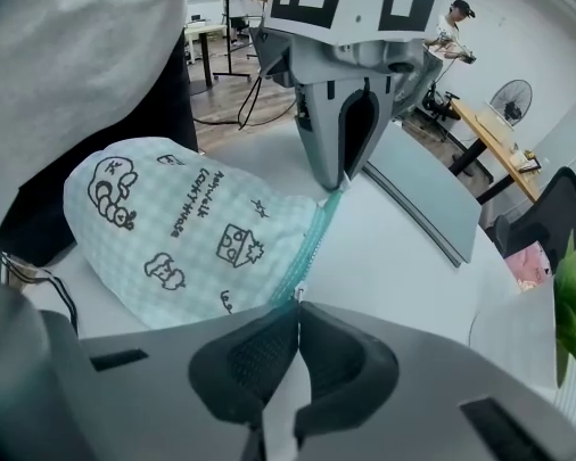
What's the camera's distance to the pouch at (175, 225)? No need to be exact.
Answer:
0.09 m
In terms of depth, which comes first from the camera: the zip at (314, 230) or point (223, 101)?
Answer:
the zip at (314, 230)
Find the distance between point (406, 162) and the camera. No need to be exact.
Answer:
0.19 m
please estimate depth for point (393, 227)
No need to be exact.
Answer:
0.16 m
